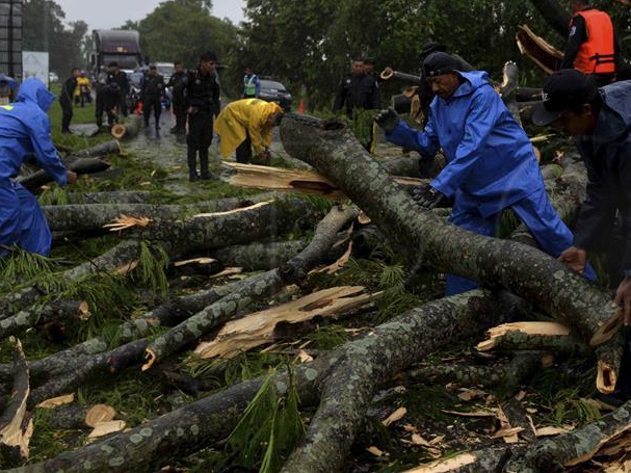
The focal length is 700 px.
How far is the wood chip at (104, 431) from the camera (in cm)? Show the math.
Edges: (87, 435), (125, 422)
Physical span ≈ 19.1 cm
Span in pixels = √((125 - 87)² + (435 - 422)²) = 40 px
Depth = focal length · physical span / span in pixels = 700 · 19.1 / 40 = 334.3 cm
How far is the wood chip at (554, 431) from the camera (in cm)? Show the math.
Edges: (535, 433), (573, 428)
Physical span ≈ 17.2 cm
Span in pixels = √((573 - 535)² + (433 - 428)²) = 38 px
Depth = focal length · physical span / span in pixels = 700 · 17.2 / 38 = 316.8 cm
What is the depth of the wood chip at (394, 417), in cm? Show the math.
Edges: (383, 425), (406, 408)
Physical span ≈ 13.3 cm
Span in pixels = √((406 - 383)² + (425 - 408)²) = 29 px
Depth = focal length · physical span / span in pixels = 700 · 13.3 / 29 = 321.0 cm
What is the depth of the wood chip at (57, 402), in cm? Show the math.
Edges: (35, 406), (75, 394)
Physical span ≈ 20.8 cm
Span in pixels = √((75 - 35)² + (406 - 394)²) = 42 px
Depth = focal length · physical span / span in pixels = 700 · 20.8 / 42 = 346.7 cm
